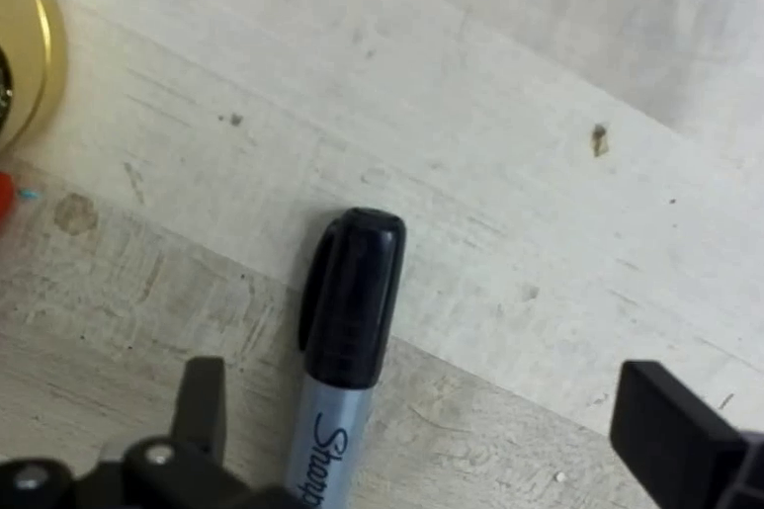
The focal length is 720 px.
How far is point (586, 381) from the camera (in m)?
0.235
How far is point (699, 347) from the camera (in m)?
0.233
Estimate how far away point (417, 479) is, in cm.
24.6
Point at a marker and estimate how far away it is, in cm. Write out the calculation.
Position in the image: (354, 274)
Endpoints: (303, 355), (380, 369)
Size in the image = √((380 - 303)² + (369 - 355)²) = 78 px
Real size ≈ 2.2 cm
Distance from the camera = focal length × real size / size in the image = 720 × 2.2 / 78 = 20.3 cm
